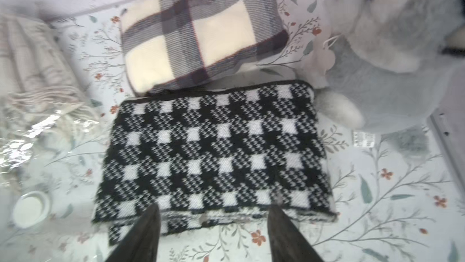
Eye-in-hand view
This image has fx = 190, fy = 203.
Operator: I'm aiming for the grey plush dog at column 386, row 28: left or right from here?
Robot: That's right.
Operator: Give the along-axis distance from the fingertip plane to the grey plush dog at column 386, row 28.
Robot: About 3.6 inches.
